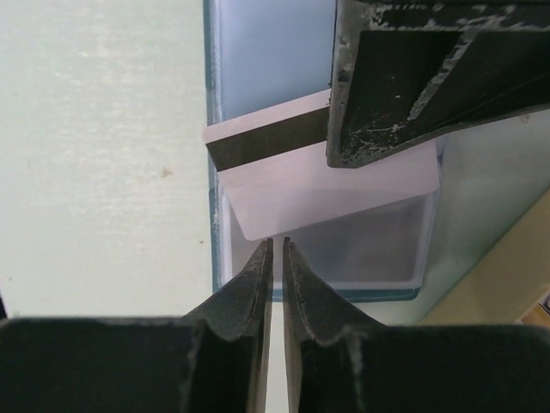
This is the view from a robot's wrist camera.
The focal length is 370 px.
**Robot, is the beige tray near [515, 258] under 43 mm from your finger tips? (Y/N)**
N.

